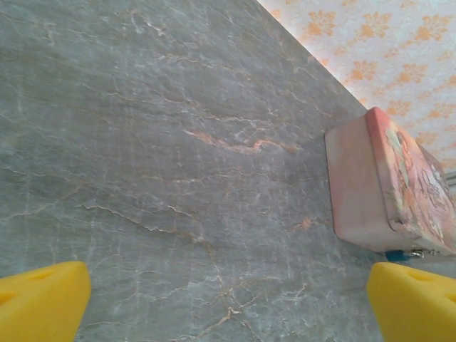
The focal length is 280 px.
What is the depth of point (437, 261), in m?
0.573
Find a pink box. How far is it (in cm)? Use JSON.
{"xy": [392, 199], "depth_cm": 32.5}
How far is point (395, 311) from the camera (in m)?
0.081
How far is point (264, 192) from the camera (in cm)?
31.5
